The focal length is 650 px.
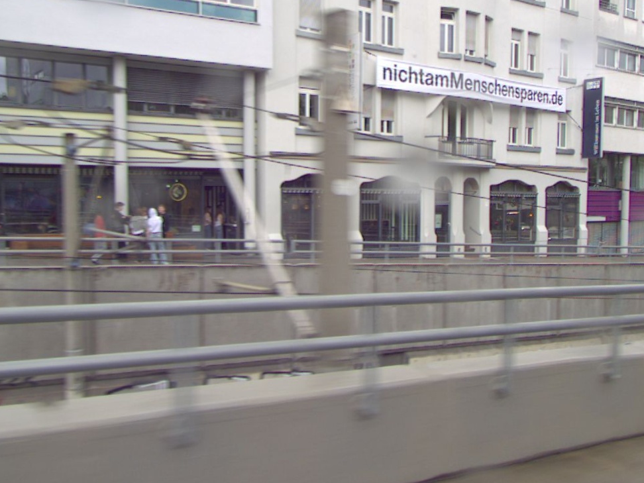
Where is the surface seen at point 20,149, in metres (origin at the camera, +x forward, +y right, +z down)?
(20.21, -9.54, -2.80)

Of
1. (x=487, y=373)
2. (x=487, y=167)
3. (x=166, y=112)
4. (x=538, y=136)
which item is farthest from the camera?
(x=538, y=136)

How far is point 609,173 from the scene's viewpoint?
4350 cm

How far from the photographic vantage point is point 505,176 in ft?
110

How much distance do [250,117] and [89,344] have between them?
569 inches

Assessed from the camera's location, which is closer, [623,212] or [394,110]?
[394,110]

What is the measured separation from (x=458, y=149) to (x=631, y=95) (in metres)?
15.1

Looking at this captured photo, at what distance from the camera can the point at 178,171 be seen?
25.2 meters

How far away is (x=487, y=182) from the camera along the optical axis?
32.2 metres

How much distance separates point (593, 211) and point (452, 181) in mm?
13078

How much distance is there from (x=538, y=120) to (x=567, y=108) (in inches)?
106

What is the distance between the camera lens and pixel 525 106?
3337cm

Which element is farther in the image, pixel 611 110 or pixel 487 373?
pixel 611 110

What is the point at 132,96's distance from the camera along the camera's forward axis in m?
22.0

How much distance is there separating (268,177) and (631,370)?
20.3 metres

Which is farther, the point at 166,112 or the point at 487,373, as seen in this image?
the point at 166,112

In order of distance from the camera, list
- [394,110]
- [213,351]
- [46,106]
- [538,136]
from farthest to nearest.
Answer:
[538,136]
[394,110]
[46,106]
[213,351]

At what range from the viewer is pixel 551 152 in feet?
113

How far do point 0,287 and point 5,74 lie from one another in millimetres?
16814

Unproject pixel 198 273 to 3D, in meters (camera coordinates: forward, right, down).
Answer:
(11.63, -2.23, 0.56)

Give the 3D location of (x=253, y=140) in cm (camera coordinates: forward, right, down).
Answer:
(2436, -259, -362)

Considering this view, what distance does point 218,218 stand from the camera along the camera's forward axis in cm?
2590

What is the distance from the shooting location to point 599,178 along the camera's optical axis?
43997mm
